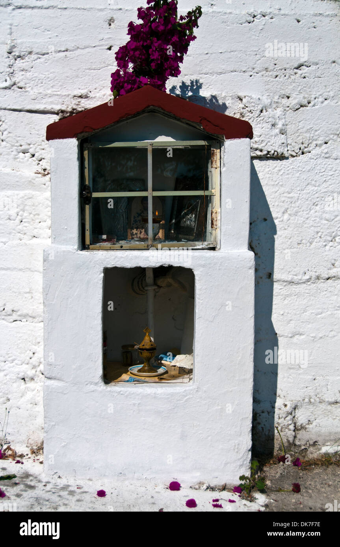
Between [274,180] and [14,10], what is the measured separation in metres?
2.39

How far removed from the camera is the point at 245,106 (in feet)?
12.3

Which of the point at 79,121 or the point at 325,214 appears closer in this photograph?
the point at 79,121

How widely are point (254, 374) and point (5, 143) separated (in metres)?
2.61

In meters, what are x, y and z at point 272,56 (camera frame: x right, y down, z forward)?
(0.79, -1.69, 3.77)

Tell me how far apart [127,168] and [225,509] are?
2.31 metres

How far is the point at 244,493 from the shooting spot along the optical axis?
125 inches

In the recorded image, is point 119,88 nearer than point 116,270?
Yes

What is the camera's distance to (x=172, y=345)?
400 cm

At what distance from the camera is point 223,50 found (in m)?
3.77

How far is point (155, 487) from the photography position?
3174 mm

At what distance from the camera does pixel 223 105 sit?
12.4 feet

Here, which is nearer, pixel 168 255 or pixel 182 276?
pixel 168 255

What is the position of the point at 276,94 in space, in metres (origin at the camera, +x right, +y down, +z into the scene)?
(0.83, -1.40, 3.77)

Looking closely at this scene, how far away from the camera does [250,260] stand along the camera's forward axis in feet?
10.4

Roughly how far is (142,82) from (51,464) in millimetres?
2615

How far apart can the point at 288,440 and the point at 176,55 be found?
295 centimetres

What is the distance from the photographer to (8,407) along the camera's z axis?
3.72m

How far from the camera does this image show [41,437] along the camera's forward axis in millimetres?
3701

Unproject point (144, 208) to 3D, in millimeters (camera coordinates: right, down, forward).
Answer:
(-177, -452, 3352)

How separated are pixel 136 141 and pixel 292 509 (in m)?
2.63
